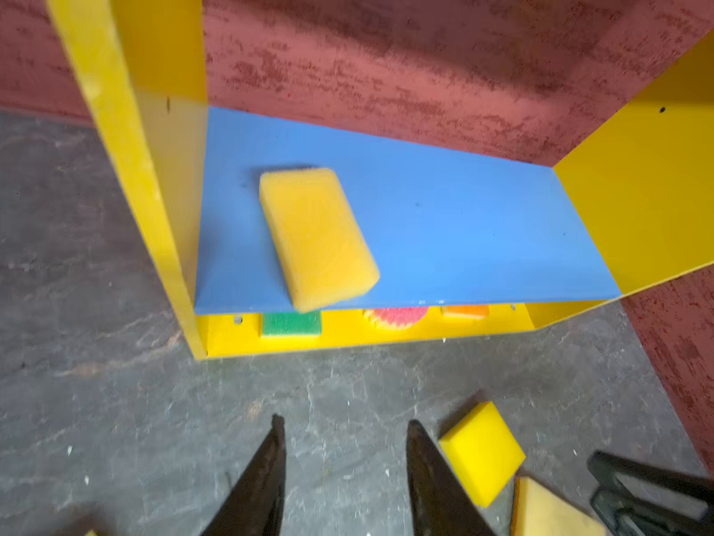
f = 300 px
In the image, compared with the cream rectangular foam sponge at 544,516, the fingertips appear higher.
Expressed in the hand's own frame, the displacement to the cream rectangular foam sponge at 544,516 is 23.2cm right, 31.1cm down and 12.7cm forward.
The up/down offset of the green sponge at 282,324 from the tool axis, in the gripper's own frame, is 12.0cm down.
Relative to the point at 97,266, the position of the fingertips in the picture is lower.
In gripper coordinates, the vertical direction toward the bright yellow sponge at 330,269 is down.
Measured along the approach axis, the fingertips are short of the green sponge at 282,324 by 21.7cm.
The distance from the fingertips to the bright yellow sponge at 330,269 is 15.3cm.
